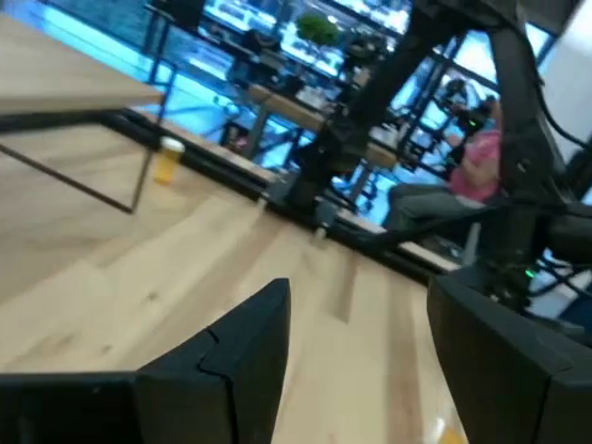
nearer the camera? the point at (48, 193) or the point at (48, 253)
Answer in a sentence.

Looking at the point at (48, 193) and the point at (48, 253), the camera sits closer to the point at (48, 253).

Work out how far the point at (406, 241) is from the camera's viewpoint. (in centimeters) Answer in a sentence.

In this image, the depth of the point at (406, 241) is roughly 64.7 cm.

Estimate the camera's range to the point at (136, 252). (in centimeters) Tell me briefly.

The camera depth at the point at (136, 252) is 42.1 cm.

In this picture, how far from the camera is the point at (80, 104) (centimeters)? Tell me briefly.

The point at (80, 104) sits 32.2 cm from the camera.

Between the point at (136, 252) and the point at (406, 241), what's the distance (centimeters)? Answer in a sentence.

The distance of the point at (136, 252) from the point at (406, 241) is about 41.3 cm.

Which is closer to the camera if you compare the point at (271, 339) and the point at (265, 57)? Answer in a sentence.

In the depth comparison of the point at (271, 339) and the point at (265, 57), the closer one is the point at (271, 339).

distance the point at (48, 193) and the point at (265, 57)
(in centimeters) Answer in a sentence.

The distance from the point at (48, 193) to the point at (265, 57) is 351.7 cm.

